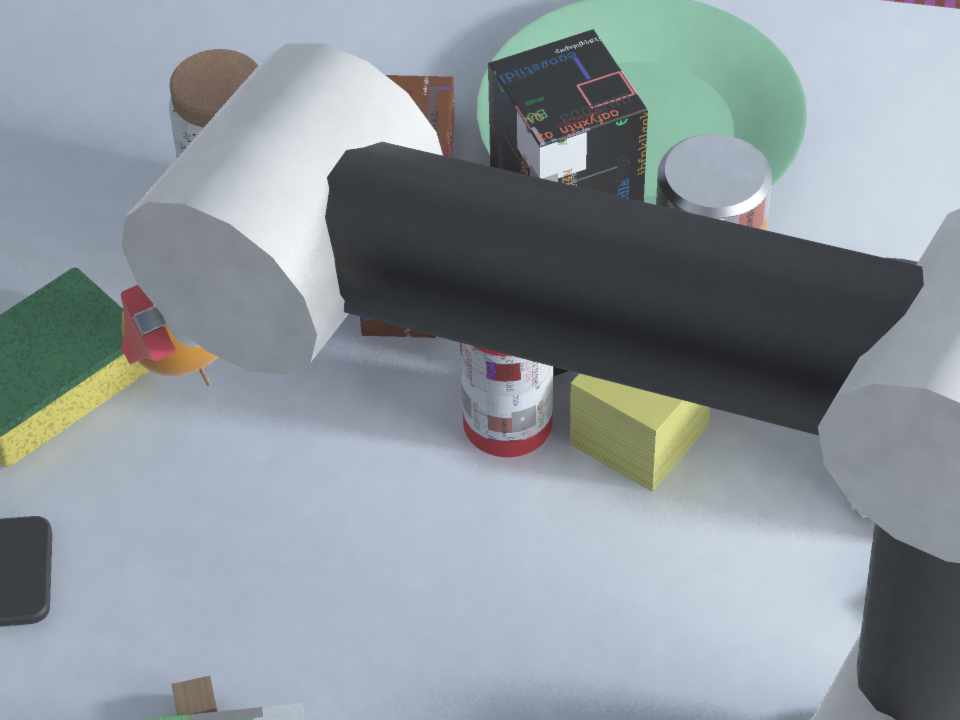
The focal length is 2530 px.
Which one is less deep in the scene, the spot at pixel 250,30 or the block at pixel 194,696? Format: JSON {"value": "block at pixel 194,696"}
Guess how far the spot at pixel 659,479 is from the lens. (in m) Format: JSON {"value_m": 1.47}
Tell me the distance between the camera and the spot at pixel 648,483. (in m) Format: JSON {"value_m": 1.46}
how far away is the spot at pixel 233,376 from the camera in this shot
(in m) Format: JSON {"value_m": 1.53}
